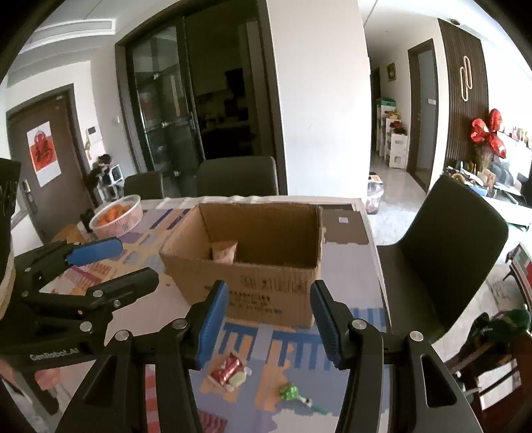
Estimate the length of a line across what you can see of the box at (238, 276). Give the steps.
Actual size ≈ 20.0 cm
Opposite edges: (235, 318), (244, 203)
Apparent size = √((244 - 235)² + (318 - 203)²) = 115 px
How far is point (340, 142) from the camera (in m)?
1.201
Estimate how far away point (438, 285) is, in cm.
46.6
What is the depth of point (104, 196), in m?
1.836
